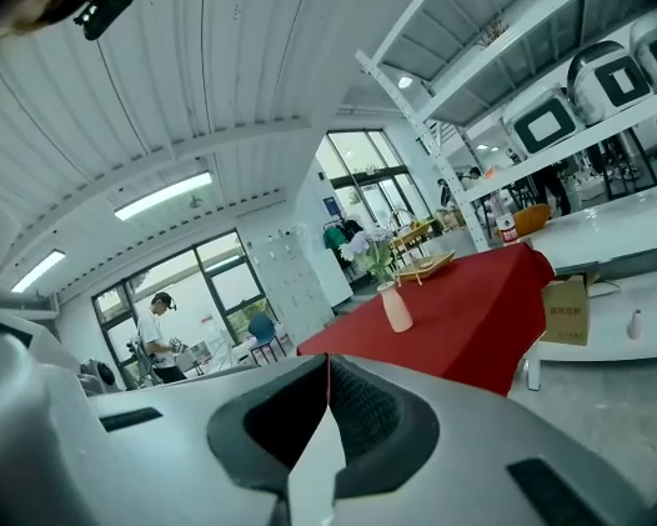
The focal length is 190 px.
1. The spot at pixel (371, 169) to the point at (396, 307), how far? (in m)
Somewhere around 5.76 m.
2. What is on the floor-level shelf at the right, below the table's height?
A brown cardboard box
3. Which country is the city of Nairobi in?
Kenya
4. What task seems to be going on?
Possibly handling items on a table
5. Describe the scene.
A gripper's view, tilted, of a bright white indoor workspace with large windows and strip lights. A table with a red cloth holds flowers and a few other items, with white shelving to the right. A person in a cap stands in the background on the left.
